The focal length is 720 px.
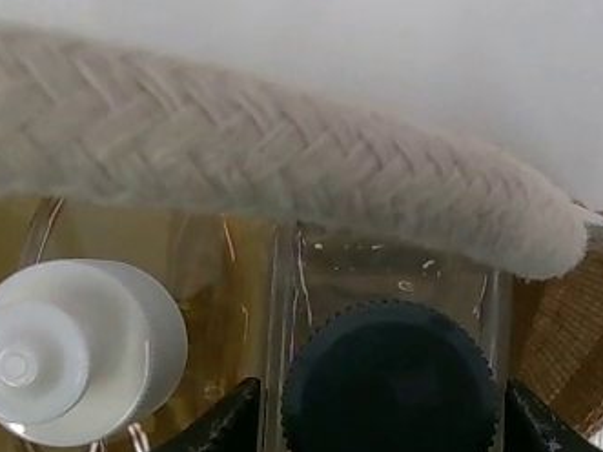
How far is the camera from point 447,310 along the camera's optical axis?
133 mm

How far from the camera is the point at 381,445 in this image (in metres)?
0.111

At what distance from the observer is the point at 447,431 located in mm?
111

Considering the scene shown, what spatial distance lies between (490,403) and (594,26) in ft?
0.761

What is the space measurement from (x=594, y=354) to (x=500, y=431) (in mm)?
51

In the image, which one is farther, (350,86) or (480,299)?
(350,86)

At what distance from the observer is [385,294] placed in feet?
0.439

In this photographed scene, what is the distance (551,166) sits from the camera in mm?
289

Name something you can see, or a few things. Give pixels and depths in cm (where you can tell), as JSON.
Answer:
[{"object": "dark grey cap", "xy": [390, 405], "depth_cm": 11.2}, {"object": "cream rope handle", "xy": [181, 123]}]

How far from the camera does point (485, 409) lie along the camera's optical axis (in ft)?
0.366

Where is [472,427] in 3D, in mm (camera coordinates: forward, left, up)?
(111, -28, -33)

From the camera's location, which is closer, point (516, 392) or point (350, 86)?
point (516, 392)

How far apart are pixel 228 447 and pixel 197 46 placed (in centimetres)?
23.0

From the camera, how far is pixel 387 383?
4.43 inches

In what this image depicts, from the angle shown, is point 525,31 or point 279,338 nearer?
point 279,338

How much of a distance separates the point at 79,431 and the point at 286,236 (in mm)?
50

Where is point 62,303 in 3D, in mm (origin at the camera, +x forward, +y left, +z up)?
(112, 35, -12)

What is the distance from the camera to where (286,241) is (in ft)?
0.451
